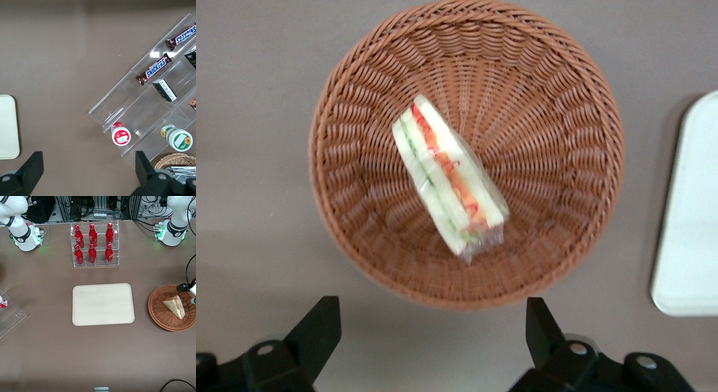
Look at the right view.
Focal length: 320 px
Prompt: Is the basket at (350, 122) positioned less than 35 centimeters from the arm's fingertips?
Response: Yes.

